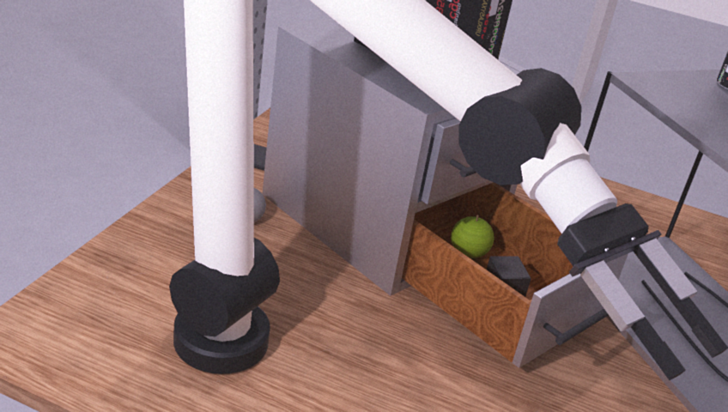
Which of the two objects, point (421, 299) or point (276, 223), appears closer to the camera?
point (421, 299)

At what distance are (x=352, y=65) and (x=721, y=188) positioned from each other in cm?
262.5

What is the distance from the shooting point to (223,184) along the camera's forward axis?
0.978 metres

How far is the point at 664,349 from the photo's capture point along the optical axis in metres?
0.769

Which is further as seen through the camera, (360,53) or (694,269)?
(694,269)

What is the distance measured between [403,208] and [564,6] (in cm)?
417.8

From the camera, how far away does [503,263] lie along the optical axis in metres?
1.277

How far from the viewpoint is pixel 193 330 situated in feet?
3.604

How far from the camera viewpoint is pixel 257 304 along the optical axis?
1.087m

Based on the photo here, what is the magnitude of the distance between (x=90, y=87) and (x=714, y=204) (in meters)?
2.415

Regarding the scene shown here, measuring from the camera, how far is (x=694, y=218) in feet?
5.225

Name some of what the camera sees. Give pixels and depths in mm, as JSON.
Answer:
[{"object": "block", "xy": [510, 272], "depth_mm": 1259}]

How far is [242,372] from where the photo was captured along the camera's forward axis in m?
1.099

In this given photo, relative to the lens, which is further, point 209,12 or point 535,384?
point 535,384

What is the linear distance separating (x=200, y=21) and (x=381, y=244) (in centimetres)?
47.8

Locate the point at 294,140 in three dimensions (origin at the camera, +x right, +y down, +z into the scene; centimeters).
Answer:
(-10.7, -10.1, 134.4)

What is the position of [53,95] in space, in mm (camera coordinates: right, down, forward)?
(-1160, -412, 3278)

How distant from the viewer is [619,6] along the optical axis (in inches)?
205.08
